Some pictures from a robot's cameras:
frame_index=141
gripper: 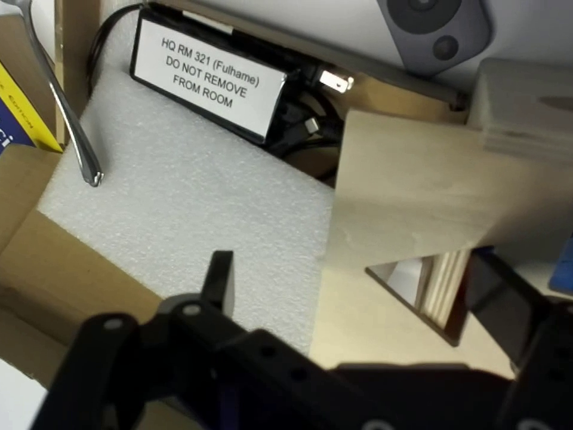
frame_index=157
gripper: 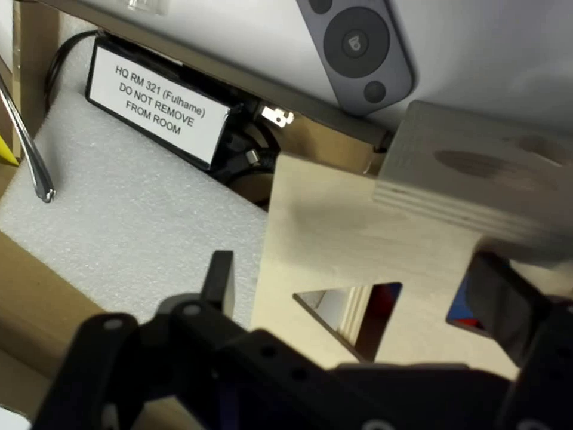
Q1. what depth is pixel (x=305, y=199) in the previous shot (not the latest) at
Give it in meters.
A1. 0.27 meters.

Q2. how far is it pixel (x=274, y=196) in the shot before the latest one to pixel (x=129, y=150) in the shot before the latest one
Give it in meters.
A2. 0.11 meters.

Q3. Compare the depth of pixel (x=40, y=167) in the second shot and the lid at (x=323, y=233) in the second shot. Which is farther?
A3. Pixel (x=40, y=167) in the second shot.

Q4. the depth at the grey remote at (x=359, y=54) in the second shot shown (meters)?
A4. 0.27 meters.

